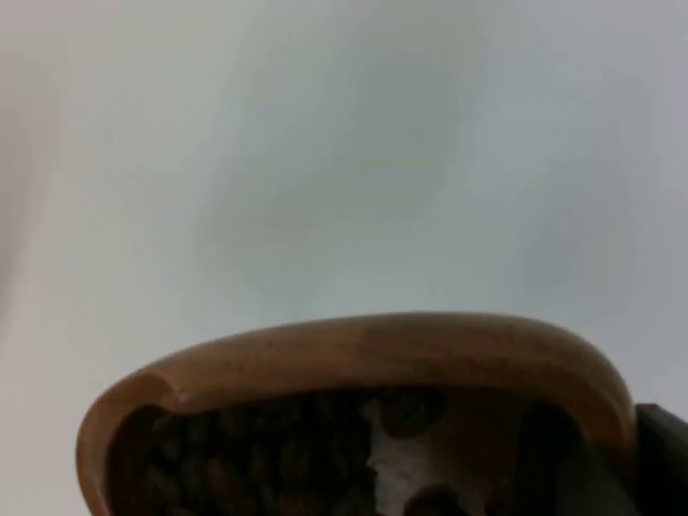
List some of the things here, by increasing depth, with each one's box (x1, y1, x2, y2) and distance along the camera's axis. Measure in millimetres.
- dark coffee bean: [381, 387, 446, 439], 119 mm
- dark coffee bean: [187, 414, 212, 447], 120 mm
- dark coffee bean: [144, 465, 182, 505], 121 mm
- dark coffee bean: [219, 405, 252, 439], 121 mm
- dark coffee bean: [206, 457, 246, 505], 121 mm
- dark coffee bean: [158, 433, 184, 465], 121 mm
- dark coffee bean: [178, 453, 205, 500], 121 mm
- dark coffee bean: [248, 443, 275, 484], 122 mm
- dark coffee bean: [280, 439, 319, 485], 123 mm
- dark coffee bean: [329, 436, 352, 481], 125 mm

